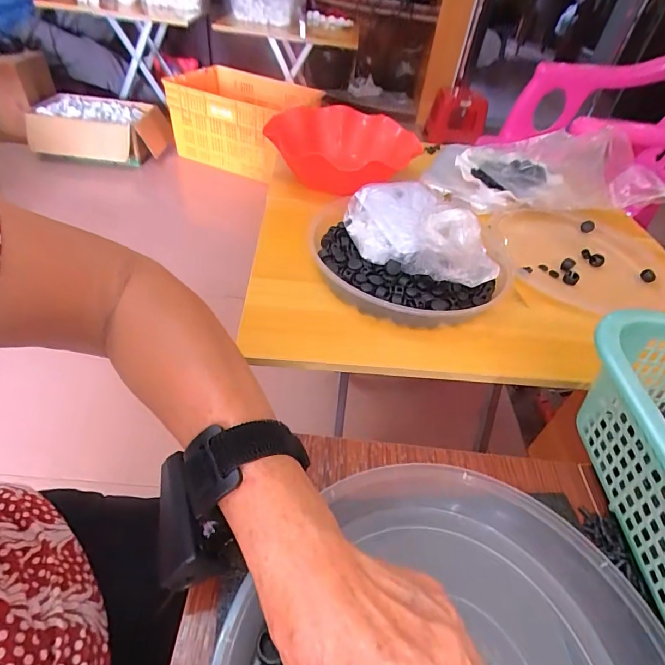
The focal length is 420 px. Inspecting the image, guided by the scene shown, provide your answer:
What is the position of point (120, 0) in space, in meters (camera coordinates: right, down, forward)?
(-0.801, -1.254, 1.570)

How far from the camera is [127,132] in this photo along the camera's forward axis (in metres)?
1.62

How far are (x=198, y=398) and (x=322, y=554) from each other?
101 millimetres

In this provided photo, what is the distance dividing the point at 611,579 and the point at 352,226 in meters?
0.40

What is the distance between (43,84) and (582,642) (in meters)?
2.27

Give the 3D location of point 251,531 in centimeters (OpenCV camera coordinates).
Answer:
(-3.7, 9.0, 18.8)

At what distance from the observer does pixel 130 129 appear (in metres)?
1.65

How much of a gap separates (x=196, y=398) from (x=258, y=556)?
0.09 m

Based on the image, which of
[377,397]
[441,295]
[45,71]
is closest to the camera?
[441,295]

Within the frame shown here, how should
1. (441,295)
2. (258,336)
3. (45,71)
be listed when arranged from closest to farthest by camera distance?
(258,336), (441,295), (45,71)

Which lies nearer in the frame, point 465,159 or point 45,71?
point 465,159

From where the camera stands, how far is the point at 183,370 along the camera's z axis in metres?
0.23

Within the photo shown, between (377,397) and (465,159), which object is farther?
(377,397)

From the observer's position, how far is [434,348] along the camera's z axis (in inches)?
16.15

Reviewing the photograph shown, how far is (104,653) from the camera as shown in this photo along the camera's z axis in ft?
0.94

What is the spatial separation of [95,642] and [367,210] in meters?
0.46

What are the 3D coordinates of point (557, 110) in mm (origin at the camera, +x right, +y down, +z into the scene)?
(677, -667, 1249)

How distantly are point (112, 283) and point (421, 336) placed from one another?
0.943 ft

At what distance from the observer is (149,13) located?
1.68 metres

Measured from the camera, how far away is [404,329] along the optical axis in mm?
431

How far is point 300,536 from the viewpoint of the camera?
0.19 meters

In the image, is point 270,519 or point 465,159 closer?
point 270,519

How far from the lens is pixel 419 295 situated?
453 millimetres
